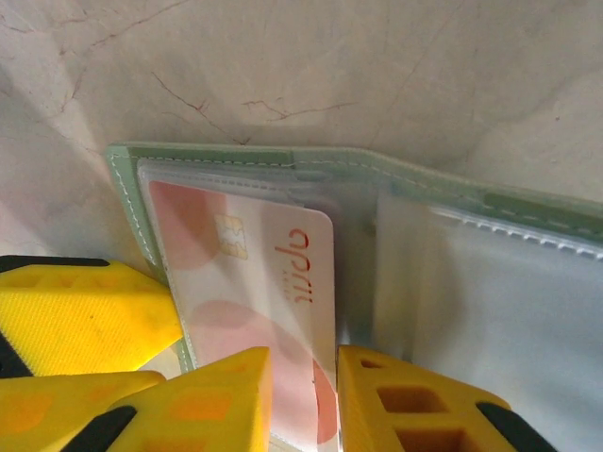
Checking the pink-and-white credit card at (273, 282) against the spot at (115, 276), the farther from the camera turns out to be the spot at (115, 276).
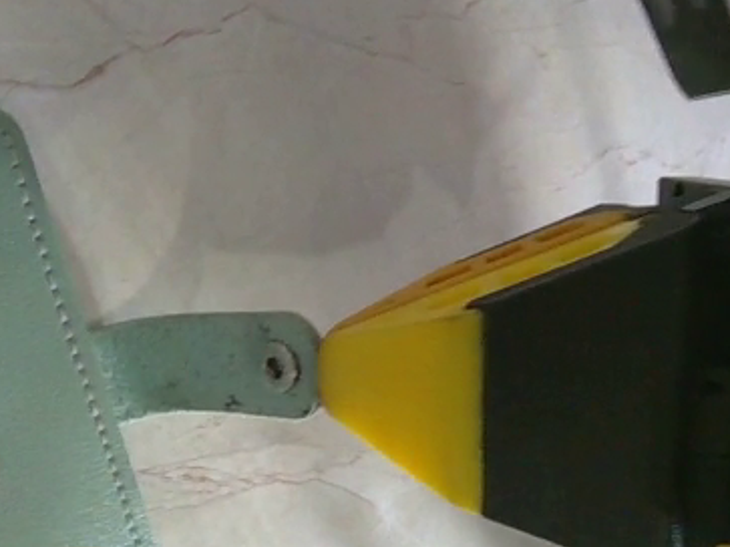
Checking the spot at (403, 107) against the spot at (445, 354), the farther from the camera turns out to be the spot at (403, 107).
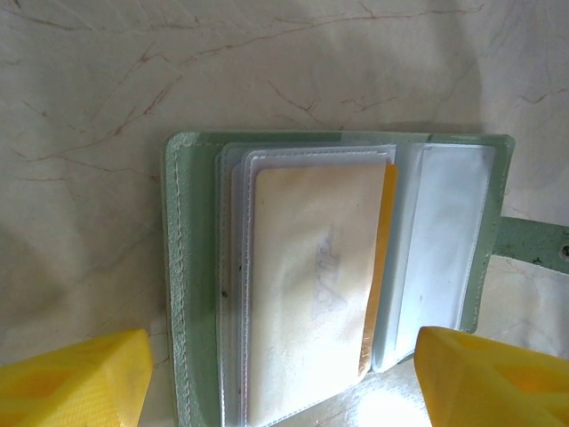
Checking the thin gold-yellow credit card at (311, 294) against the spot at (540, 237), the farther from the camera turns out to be the spot at (540, 237).
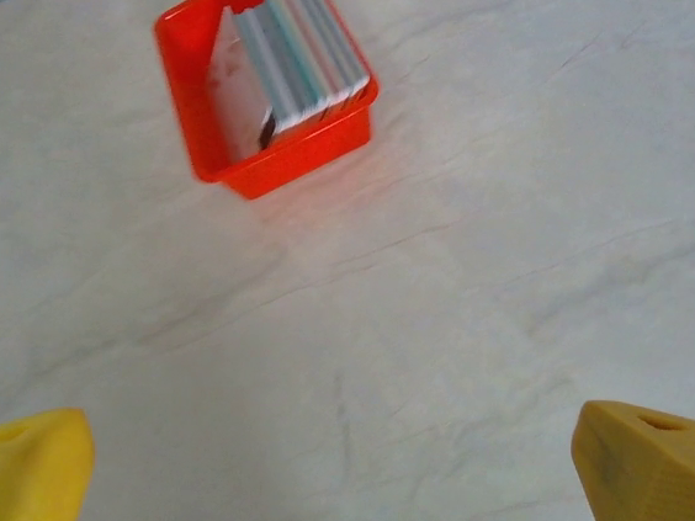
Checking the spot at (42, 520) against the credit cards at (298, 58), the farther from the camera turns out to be the credit cards at (298, 58).
